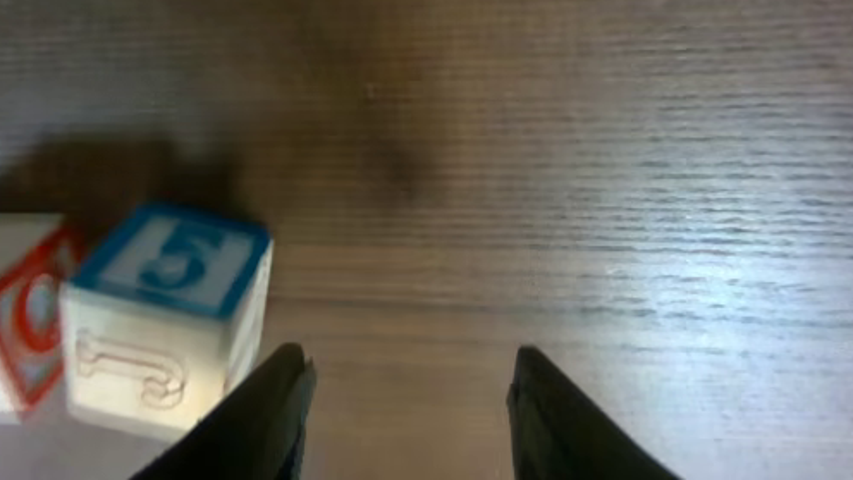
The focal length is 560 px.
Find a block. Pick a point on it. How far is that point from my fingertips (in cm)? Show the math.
Where the fingertips would meet: pixel (404, 373), depth ≈ 9.5 cm
Block: pixel (164, 296), depth ≈ 9.9 cm
Forward = object depth − fingertip depth = 9.9 − 9.5 = 0.4 cm
Right of the fingertips ≈ -4.3 cm
Down from the fingertips ≈ -1.2 cm
Straight-line distance = √(forward² + right² + down²) = √(0.4² + (-4.3)² + (-1.2)²) = 4.5 cm
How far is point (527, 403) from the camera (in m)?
0.083
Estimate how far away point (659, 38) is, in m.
0.099
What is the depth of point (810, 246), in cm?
11.4
